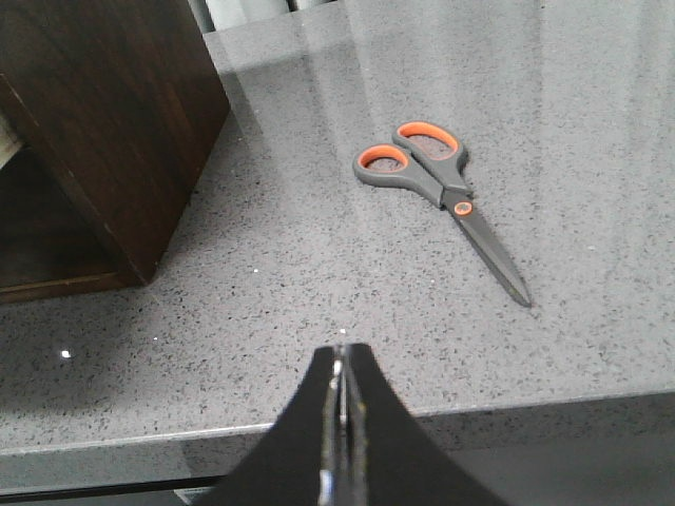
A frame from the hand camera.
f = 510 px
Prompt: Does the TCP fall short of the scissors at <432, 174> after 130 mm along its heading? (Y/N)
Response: Y

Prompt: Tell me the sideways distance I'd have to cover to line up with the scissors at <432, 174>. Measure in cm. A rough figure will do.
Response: right by 7 cm

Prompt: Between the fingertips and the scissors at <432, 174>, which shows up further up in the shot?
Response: the scissors at <432, 174>

